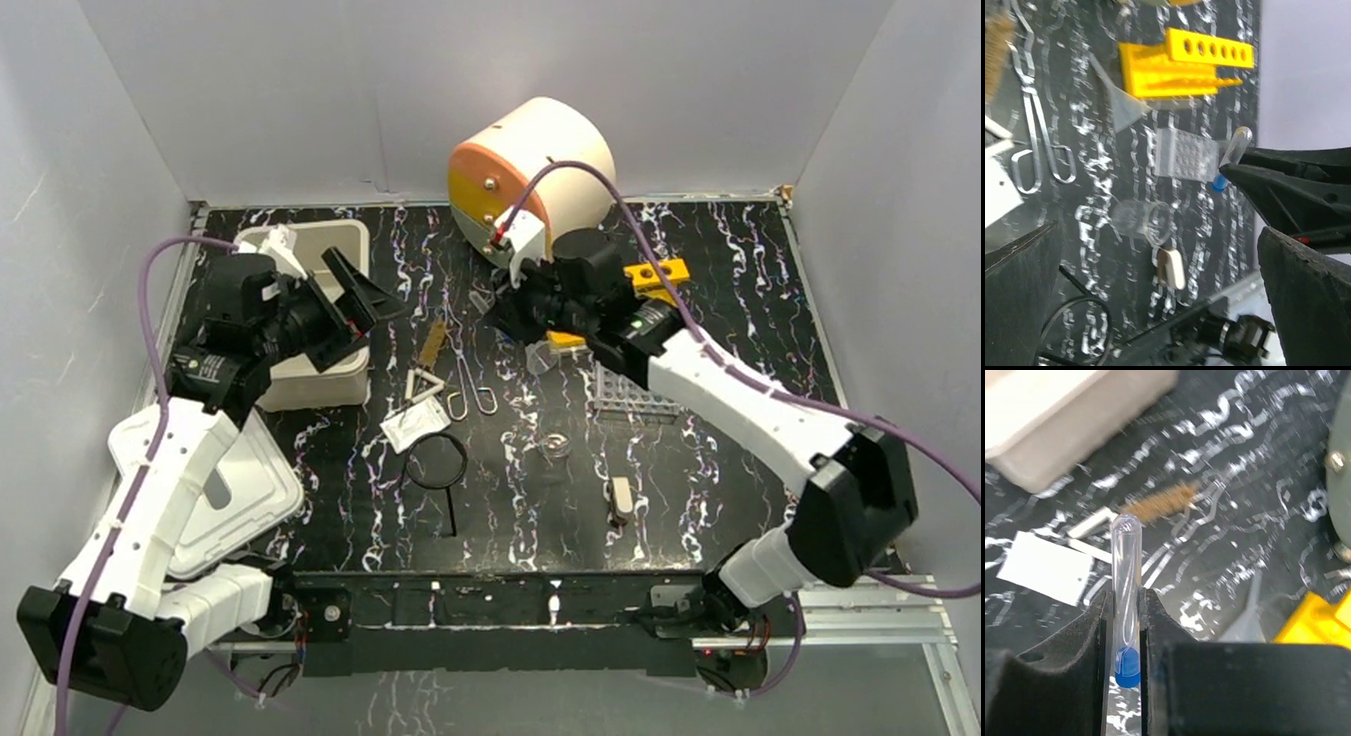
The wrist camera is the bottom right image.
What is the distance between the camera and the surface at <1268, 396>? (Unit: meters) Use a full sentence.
From the lens, the surface at <1268, 396> is about 0.440 m away.
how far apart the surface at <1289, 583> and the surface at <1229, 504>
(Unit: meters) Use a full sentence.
From the surface at <1289, 583> to the surface at <1229, 504> it is 0.113 m.
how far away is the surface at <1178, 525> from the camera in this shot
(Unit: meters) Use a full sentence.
The distance between the lens and the surface at <1178, 525> is 0.390 m.
